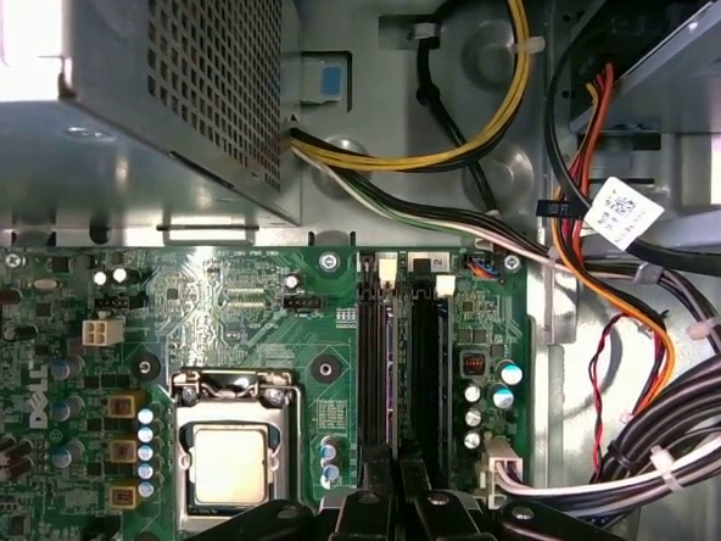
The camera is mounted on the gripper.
i need the depth for point column 458, row 127 20.2 cm
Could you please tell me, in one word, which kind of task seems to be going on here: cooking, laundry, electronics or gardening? Electronics
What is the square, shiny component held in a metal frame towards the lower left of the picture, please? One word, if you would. Processor
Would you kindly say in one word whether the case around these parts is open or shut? Open
